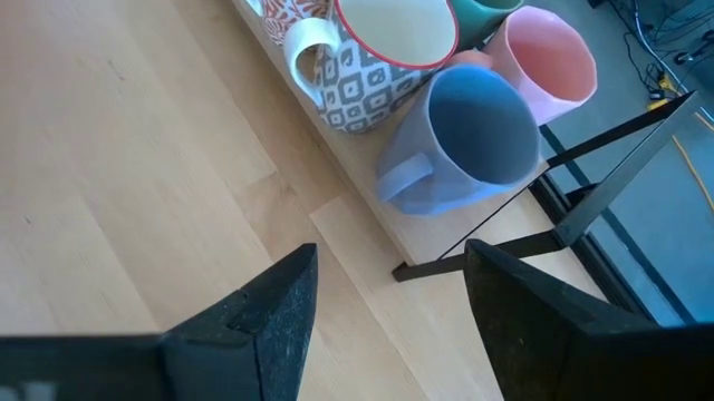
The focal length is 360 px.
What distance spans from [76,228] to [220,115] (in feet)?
0.462

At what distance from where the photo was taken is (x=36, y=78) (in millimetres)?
283

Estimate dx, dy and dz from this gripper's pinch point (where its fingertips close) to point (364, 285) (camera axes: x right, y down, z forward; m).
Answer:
(-0.006, 0.054, 0.210)

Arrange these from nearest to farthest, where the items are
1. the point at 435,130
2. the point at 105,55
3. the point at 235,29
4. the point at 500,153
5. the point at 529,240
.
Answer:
the point at 529,240 < the point at 500,153 < the point at 435,130 < the point at 105,55 < the point at 235,29

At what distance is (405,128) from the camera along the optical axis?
0.246 metres

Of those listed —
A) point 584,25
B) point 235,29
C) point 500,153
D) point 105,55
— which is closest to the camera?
point 500,153

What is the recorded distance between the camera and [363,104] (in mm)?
257

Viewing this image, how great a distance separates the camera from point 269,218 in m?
0.309

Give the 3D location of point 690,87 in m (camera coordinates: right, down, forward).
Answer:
(1.850, -0.642, 2.021)

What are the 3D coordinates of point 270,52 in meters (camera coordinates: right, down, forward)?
(-0.077, -0.131, 0.317)

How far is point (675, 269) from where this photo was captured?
5.179 ft

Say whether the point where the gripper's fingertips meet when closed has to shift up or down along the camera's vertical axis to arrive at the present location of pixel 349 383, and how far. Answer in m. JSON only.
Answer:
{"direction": "down", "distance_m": 0.126}

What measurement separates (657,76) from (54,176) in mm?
2658

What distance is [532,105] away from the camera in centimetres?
26.8

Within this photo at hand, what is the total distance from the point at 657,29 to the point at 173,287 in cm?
282.1

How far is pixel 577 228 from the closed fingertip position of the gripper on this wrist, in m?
0.117

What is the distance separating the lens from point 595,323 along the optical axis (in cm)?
6.1

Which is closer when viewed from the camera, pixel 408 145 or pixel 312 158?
pixel 408 145

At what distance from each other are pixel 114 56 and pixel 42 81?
55 mm

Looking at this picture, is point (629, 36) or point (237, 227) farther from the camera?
point (629, 36)

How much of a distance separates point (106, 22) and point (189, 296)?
251 mm

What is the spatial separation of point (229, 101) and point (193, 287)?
166 millimetres

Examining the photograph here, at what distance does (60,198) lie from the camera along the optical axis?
26.3 cm

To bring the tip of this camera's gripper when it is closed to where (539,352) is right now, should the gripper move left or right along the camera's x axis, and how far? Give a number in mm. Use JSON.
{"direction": "right", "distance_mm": 25}

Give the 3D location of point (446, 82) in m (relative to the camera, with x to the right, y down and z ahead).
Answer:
(0.058, -0.079, 0.240)

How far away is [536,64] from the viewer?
0.306 m

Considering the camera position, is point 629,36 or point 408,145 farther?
point 629,36
